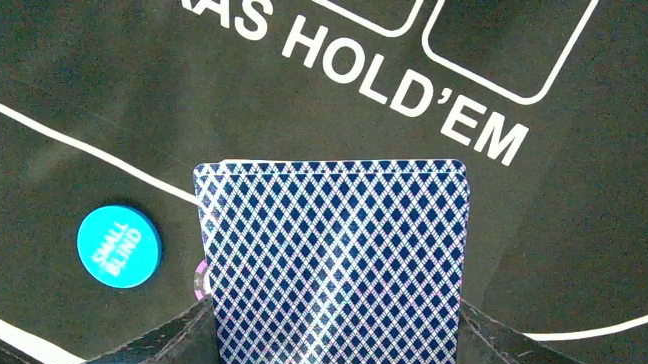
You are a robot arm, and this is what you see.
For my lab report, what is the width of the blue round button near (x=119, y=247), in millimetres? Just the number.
51
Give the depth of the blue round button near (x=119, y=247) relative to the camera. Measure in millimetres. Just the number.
254
